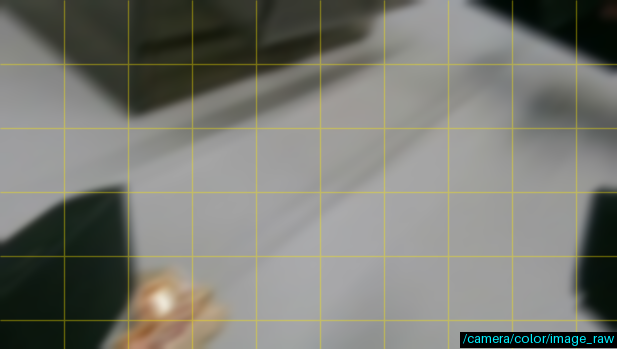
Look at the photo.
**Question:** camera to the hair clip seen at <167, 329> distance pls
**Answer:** The camera is separated from the hair clip seen at <167, 329> by 0.147 metres.

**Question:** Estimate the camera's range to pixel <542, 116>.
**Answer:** Pixel <542, 116> has a depth from the camera of 0.379 metres.

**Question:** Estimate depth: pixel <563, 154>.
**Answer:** From where the picture was taken, pixel <563, 154> is about 0.339 metres away.

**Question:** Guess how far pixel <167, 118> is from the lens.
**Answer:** From where the picture was taken, pixel <167, 118> is about 0.238 metres away.

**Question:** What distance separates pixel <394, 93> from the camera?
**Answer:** The depth of pixel <394, 93> is 0.335 metres.

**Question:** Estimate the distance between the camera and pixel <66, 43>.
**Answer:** The camera's distance to pixel <66, 43> comes out to 0.238 metres.

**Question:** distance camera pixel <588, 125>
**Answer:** In this image, the depth of pixel <588, 125> is roughly 0.395 metres.

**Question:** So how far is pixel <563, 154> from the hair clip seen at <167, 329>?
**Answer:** Going straight from pixel <563, 154> to the hair clip seen at <167, 329> covers 0.311 metres.

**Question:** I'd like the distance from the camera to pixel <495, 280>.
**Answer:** The distance from the camera to pixel <495, 280> is 0.218 metres.

